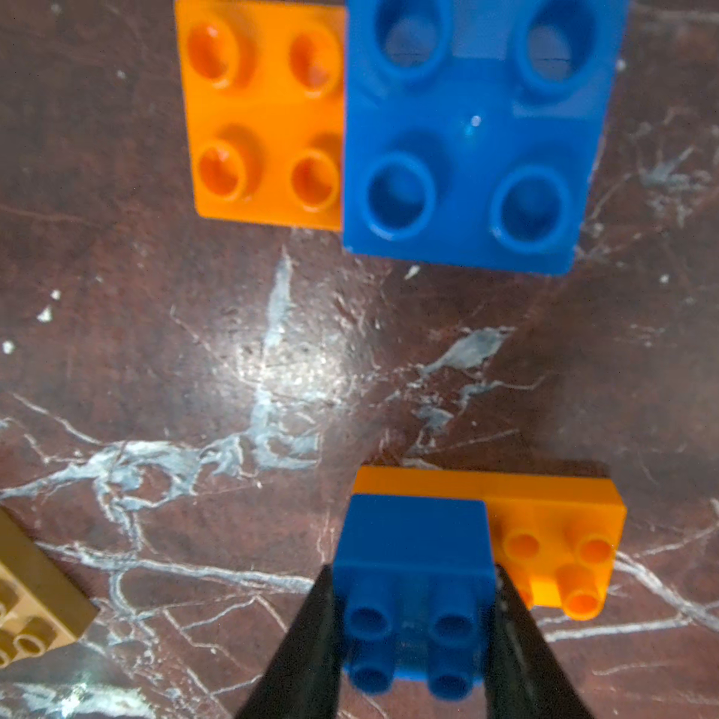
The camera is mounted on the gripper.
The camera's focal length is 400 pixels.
Query: Please indicate whether the gripper jaws are to the right or left of the long orange base brick located at <554, 517> in the image.
(A) right
(B) left
Result: (B) left
Query: Robot gripper question: is the blue square brick located at <414, 536> within 0.03 meters of the fingertips in a straight line?
(A) Yes
(B) No
Result: (A) Yes
